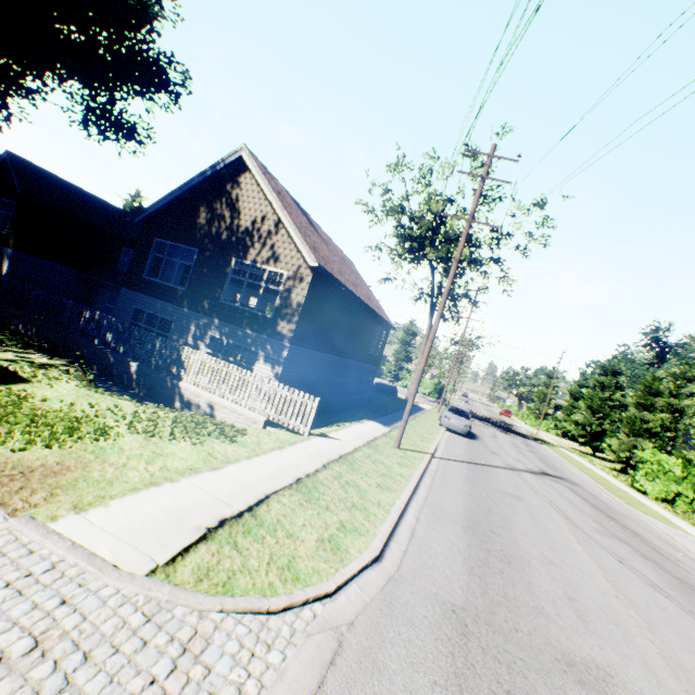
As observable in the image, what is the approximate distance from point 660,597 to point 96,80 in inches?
1464

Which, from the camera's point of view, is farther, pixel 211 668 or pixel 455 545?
pixel 455 545

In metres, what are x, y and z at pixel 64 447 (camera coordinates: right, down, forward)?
(-4.73, 1.68, 5.81)

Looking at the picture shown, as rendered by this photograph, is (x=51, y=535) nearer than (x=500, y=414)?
Yes

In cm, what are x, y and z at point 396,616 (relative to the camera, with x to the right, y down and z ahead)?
(62, 339, 438)

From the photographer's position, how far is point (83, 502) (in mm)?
4496

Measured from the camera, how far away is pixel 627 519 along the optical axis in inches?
548

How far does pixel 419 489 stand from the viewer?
9578 millimetres

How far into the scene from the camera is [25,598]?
3.07 metres

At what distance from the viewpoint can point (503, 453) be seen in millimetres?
20859

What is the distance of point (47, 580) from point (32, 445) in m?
3.15

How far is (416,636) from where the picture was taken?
13.6 ft

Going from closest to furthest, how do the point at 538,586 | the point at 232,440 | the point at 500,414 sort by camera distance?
the point at 538,586, the point at 232,440, the point at 500,414

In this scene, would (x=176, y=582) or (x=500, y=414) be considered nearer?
(x=176, y=582)

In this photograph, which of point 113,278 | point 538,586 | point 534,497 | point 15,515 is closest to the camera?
point 15,515

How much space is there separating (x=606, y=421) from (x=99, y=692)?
4868 centimetres

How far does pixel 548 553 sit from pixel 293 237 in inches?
517

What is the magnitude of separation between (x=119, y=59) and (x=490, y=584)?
35308 mm

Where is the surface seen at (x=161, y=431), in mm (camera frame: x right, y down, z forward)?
(-4078, 1843, 7609)

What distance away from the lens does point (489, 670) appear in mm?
4000

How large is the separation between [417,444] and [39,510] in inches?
503

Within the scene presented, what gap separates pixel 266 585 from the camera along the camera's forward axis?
4.07 metres

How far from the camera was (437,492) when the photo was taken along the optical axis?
9.77m
